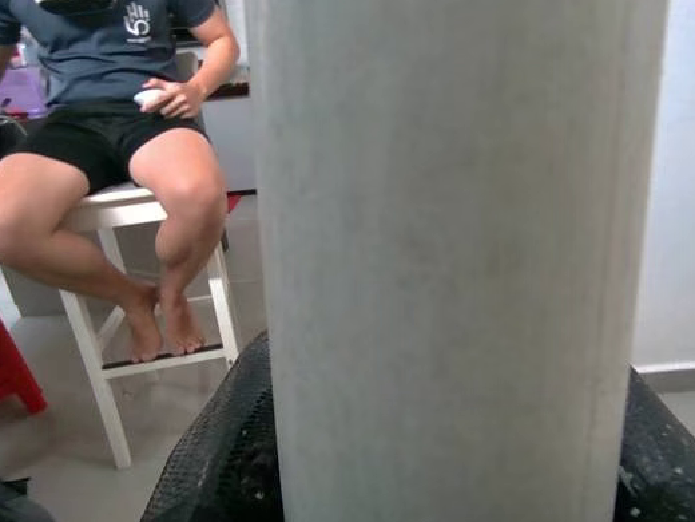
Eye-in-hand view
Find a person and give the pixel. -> (102, 71)
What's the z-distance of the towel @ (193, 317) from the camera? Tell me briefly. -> The camera can't see the towel from here.
